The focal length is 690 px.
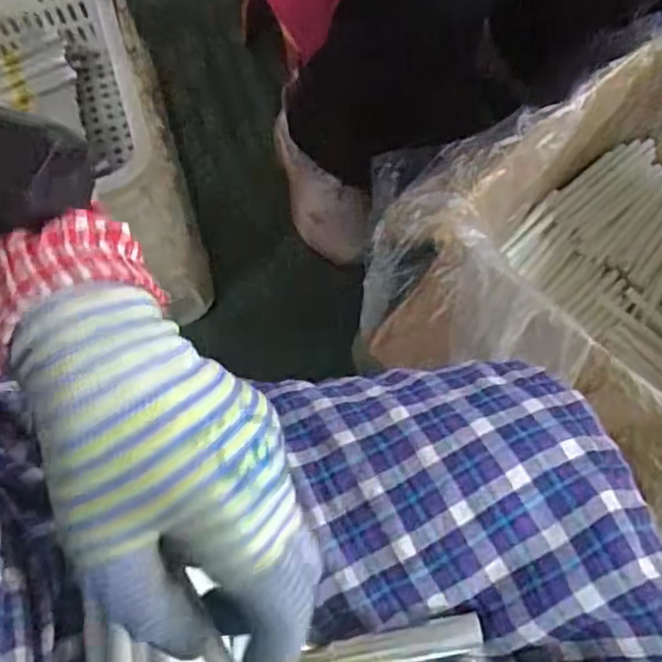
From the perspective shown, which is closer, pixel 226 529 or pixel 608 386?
pixel 226 529

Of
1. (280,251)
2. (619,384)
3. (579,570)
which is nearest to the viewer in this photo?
(579,570)

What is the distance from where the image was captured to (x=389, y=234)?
0.576 metres

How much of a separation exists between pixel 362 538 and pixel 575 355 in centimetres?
24.6

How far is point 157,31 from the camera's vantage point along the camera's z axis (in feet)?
3.609

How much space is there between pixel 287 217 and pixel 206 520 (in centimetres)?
69.0

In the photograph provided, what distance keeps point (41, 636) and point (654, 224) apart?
0.720 metres

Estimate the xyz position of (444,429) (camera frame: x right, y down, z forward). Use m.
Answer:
(0.058, 0.047, 0.348)

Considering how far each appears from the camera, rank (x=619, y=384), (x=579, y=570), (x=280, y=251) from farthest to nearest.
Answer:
(x=280, y=251) > (x=619, y=384) > (x=579, y=570)

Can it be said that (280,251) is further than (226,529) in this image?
Yes

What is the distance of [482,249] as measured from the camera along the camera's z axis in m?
0.541

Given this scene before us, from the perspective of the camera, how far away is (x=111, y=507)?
0.232 m

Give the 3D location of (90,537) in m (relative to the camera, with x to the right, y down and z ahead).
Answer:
(-0.078, 0.066, 0.234)

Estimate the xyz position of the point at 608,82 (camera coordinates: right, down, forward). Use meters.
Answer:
(0.260, -0.234, 0.619)

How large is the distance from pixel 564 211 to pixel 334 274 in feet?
0.945

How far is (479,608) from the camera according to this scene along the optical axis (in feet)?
1.065

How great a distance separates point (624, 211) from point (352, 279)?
1.081ft

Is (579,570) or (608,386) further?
(608,386)

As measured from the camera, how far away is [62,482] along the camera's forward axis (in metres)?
0.236

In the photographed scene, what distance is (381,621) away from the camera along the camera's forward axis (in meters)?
0.327

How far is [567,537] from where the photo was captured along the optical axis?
31.5 centimetres

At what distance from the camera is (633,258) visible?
2.484 feet

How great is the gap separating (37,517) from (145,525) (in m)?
0.133
